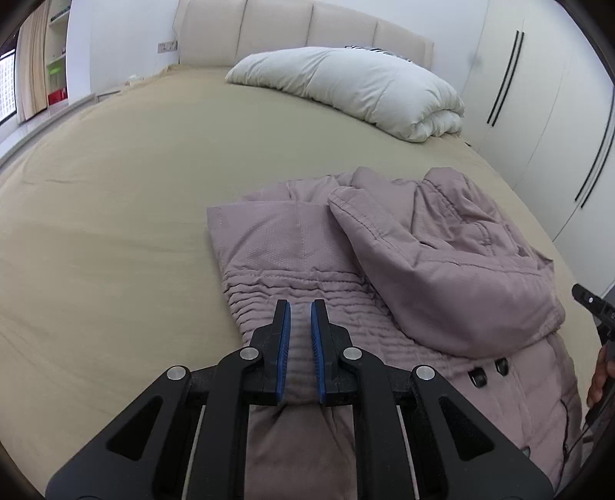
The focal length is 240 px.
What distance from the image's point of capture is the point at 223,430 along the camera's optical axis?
0.043 metres

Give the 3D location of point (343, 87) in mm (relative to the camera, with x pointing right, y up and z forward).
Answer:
(137, 519, 624)

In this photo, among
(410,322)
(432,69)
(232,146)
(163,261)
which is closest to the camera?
(410,322)

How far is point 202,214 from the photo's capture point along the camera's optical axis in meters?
0.263

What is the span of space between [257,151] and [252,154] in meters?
0.018

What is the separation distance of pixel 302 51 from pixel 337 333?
97.9 cm

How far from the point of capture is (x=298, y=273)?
0.501ft

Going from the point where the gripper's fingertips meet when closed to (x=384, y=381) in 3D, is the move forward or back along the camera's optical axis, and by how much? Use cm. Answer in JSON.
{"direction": "back", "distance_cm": 6.9}

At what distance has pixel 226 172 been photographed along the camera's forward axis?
330mm

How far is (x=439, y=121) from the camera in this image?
28.30 inches

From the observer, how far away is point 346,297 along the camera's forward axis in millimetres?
148

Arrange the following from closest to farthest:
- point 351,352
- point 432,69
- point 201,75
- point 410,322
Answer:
point 351,352
point 410,322
point 201,75
point 432,69

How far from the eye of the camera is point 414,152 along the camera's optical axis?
1.849ft

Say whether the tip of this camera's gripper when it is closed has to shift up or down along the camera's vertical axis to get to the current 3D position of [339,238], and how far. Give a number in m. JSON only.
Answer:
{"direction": "up", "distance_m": 0.042}

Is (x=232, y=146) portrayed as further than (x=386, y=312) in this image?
Yes

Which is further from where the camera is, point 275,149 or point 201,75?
point 201,75

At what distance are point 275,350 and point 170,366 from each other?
12.3 centimetres

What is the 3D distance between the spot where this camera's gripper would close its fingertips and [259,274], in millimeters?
38

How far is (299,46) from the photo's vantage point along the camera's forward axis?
113.6 cm

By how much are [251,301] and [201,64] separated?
1.761 metres

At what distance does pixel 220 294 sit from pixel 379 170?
373 millimetres

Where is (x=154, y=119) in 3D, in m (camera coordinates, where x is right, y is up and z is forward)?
(-0.391, 0.348, 0.474)

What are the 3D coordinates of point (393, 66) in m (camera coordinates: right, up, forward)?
(0.302, 0.594, 0.552)

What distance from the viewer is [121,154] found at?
339 millimetres

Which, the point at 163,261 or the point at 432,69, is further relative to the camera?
the point at 432,69

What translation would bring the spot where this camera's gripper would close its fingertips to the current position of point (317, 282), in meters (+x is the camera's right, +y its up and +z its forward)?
(0.011, 0.014, 0.019)

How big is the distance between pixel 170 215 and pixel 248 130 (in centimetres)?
30.3
